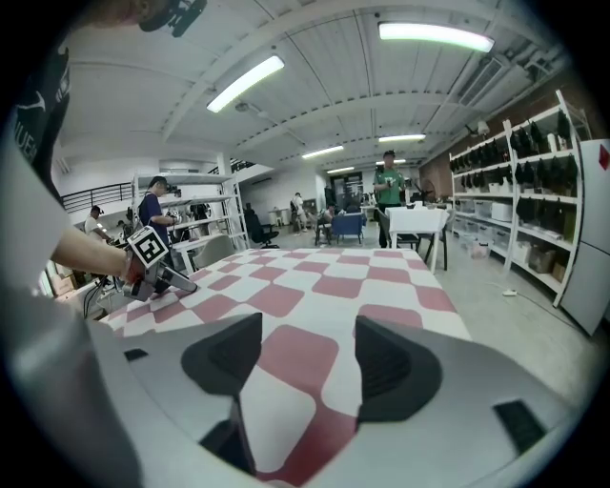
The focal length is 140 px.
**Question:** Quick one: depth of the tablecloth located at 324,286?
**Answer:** About 0.29 meters.

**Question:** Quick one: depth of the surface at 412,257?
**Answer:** About 0.35 meters.

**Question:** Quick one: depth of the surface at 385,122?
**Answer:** About 2.67 meters.

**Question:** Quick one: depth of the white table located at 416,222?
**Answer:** About 1.34 meters.

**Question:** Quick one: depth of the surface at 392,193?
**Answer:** About 2.03 meters.

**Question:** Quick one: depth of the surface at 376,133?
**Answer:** About 3.34 meters.

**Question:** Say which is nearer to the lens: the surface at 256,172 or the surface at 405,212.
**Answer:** It's the surface at 405,212.

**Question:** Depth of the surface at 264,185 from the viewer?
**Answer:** Somewhere near 5.57 meters.

